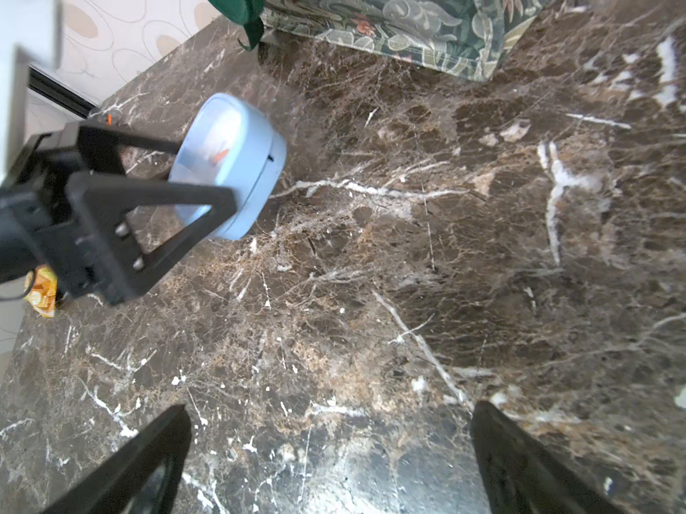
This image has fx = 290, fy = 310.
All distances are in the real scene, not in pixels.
Kindly provide the distance between pixel <434, 23> and pixel <275, 66>.
20.5 cm

Is pixel <254, 93> less than 43 cm from the camera?
Yes

Depth reading at pixel <129, 190>?
13.8 cm

Could you estimate how far pixel <417, 273> is from the camera?
19.5 cm

How much farther away does pixel <338, 142> sit than pixel <434, 23>?
6.3 cm

How far back from the lens is pixel <275, 66>?
33.0 cm

